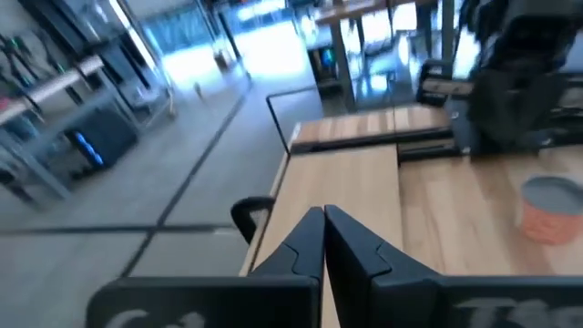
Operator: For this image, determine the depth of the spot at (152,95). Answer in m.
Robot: 3.73
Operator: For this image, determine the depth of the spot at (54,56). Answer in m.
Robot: 3.18
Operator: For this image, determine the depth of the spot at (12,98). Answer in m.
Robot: 2.47
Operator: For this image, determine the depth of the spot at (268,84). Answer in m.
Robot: 3.30
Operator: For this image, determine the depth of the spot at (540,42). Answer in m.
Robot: 0.27
